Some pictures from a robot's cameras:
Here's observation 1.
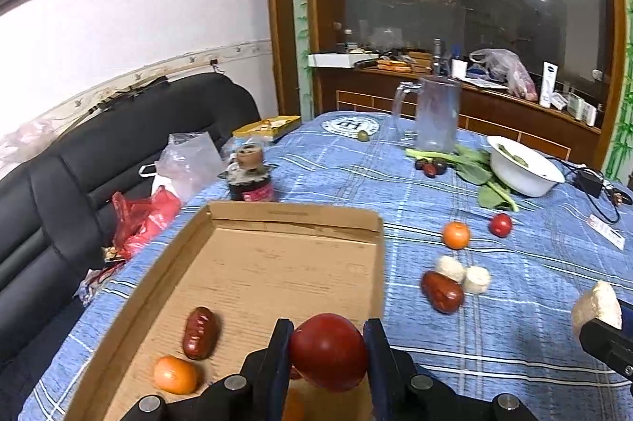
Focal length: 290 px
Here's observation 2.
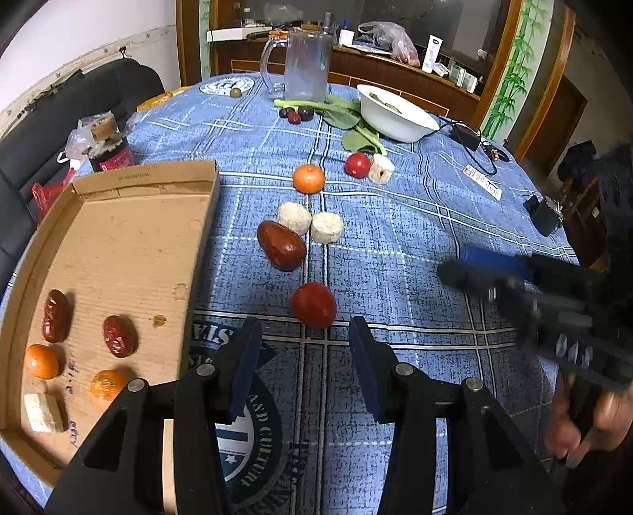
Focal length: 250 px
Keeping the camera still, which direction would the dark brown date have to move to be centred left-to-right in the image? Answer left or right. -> right
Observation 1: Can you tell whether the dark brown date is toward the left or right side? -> right
